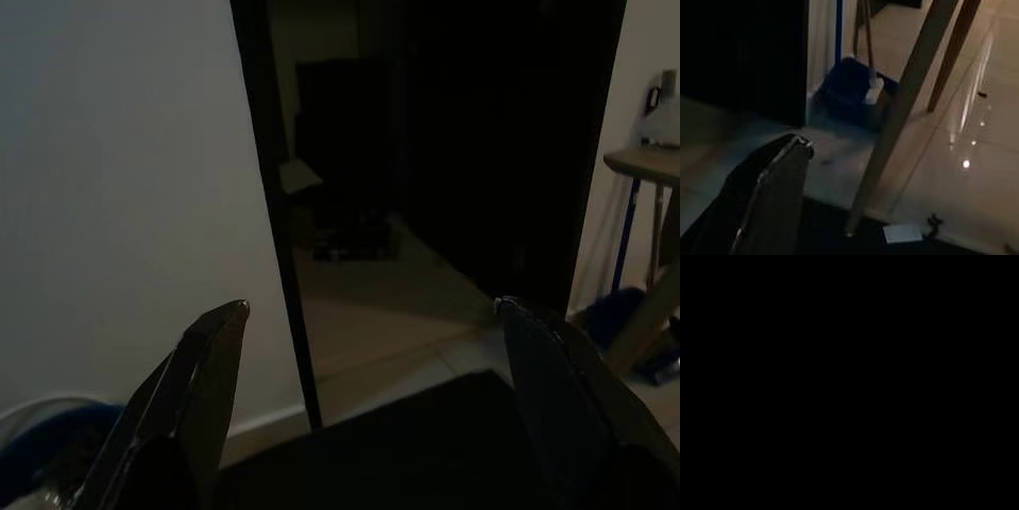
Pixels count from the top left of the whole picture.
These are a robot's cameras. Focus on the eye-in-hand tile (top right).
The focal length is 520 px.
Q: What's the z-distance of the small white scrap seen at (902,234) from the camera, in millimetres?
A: ~1160 millimetres.
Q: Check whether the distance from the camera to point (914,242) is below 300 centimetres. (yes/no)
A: Yes.
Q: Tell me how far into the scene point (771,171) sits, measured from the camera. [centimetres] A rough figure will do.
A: ~9 centimetres.
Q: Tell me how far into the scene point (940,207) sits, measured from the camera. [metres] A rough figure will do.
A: ~1.28 metres.
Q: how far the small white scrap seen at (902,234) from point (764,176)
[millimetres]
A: ~1101 millimetres.
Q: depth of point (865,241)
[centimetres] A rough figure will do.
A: ~114 centimetres.
